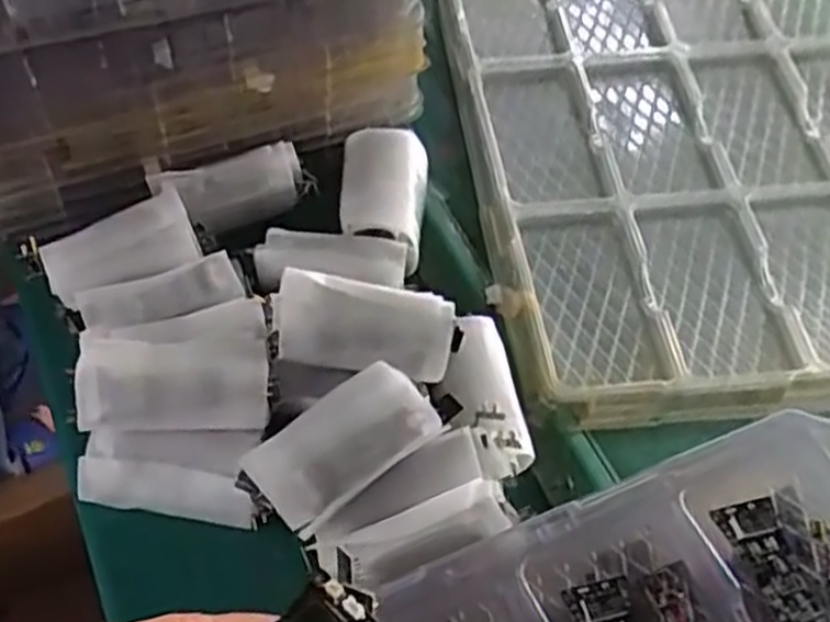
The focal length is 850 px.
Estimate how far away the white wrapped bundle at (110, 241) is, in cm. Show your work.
Edges: (47, 279), (191, 221)
True size ≈ 11.6 cm
Apparent size = √((191 − 47)² + (279 − 221)²) = 155 px
Distance from the camera = focal length × true size / apparent size = 850 × 11.6 / 155 = 63.6 cm
